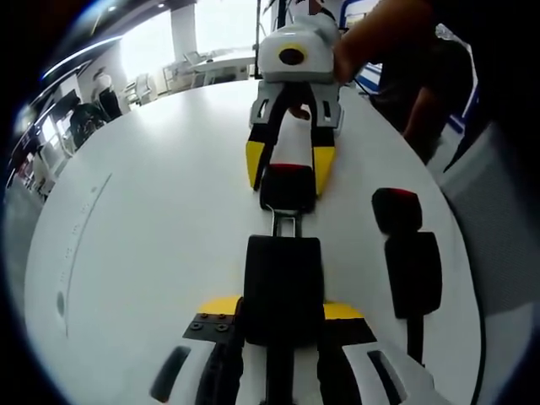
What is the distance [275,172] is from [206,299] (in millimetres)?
127

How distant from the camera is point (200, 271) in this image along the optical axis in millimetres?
135

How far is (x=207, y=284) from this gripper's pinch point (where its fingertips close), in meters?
0.062

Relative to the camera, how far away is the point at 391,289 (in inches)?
4.93

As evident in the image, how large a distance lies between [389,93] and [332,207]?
0.842 meters

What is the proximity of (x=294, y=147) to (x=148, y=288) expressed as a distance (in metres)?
0.237

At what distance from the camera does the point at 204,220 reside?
16.2 cm

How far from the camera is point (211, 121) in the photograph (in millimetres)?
278

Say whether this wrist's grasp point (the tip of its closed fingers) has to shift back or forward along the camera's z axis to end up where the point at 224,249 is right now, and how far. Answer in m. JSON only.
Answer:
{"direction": "forward", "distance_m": 0.031}

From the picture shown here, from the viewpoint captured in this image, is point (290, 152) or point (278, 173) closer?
point (278, 173)

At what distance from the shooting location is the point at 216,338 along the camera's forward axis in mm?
63

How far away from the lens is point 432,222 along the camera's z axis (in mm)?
164

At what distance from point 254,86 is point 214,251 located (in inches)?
18.80

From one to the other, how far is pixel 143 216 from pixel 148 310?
0.354ft

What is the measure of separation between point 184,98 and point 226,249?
1.700 feet

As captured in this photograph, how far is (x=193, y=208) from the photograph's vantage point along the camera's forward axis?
0.170m

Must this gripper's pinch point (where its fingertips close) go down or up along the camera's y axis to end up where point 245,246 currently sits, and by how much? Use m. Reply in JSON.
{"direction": "up", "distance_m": 0.032}

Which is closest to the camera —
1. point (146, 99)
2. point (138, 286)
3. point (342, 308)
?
point (342, 308)

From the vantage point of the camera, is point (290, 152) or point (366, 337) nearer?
point (366, 337)

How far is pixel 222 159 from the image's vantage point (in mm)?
213

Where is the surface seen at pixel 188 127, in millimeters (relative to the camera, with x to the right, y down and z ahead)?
(-168, -164, 272)

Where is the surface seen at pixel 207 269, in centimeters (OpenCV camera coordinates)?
(-5.9, 4.5, 13.6)

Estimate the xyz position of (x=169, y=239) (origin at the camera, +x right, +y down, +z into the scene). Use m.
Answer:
(-0.107, 0.022, 0.150)

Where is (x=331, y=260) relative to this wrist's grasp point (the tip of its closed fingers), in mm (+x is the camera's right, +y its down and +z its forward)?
(40, -21, 27)

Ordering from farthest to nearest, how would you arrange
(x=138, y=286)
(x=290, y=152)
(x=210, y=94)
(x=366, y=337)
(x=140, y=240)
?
(x=210, y=94) → (x=290, y=152) → (x=140, y=240) → (x=138, y=286) → (x=366, y=337)

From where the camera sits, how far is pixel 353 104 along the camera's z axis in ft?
1.155
